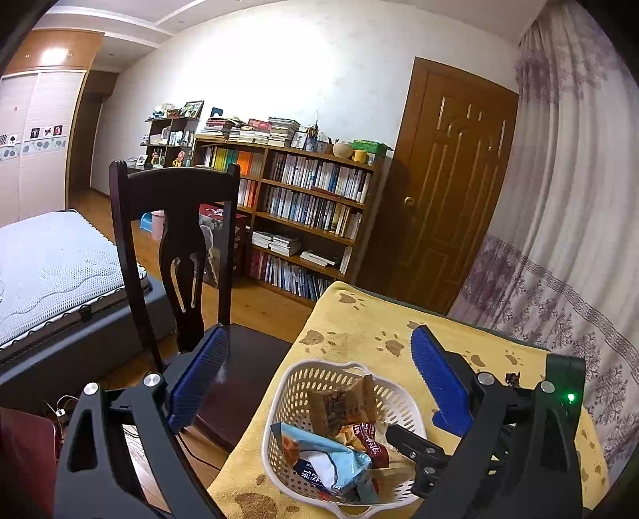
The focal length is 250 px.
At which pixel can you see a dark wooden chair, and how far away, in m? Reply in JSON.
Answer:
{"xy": [179, 239], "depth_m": 0.559}

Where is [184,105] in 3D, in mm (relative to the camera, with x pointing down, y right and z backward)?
(-1798, -1527, -2098)

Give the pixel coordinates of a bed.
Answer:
(52, 272)

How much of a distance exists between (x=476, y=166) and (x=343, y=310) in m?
1.610

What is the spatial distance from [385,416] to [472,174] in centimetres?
174.9

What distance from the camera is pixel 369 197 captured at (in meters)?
1.585

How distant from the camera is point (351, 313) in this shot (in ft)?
1.577

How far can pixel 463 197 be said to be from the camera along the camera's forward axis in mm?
1489

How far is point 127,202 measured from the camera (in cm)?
37.5

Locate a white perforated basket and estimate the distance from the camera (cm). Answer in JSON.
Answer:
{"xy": [291, 383], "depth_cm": 23.2}

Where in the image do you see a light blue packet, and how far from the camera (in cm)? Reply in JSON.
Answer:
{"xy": [323, 458], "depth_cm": 15.1}

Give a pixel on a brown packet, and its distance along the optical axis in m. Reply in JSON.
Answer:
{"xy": [343, 403], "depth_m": 0.237}

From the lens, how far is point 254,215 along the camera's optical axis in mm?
1848

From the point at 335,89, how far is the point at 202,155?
1.330 m

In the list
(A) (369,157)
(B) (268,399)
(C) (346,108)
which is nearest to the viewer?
(B) (268,399)

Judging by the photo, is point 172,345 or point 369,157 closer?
point 172,345

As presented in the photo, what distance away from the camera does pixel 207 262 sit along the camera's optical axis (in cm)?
174.0

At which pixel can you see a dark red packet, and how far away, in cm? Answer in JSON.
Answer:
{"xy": [369, 439], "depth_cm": 18.9}

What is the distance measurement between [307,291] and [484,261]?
4.287 feet

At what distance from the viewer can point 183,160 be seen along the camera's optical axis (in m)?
2.024

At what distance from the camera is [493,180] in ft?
4.480

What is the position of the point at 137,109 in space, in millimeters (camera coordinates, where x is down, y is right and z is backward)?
(-2294, -2716, -2411)

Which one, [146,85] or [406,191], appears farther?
[146,85]
